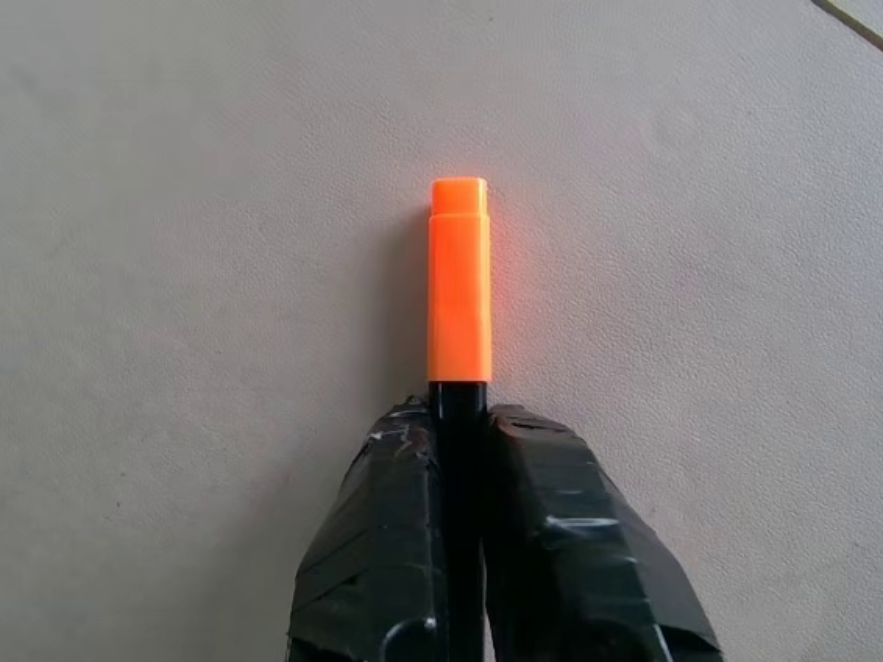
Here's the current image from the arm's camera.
The span of the orange-capped pen at [459, 280] along its longest direction is 0.03 m.
In this image, the depth of the orange-capped pen at [459, 280] is roughly 0.10 m.
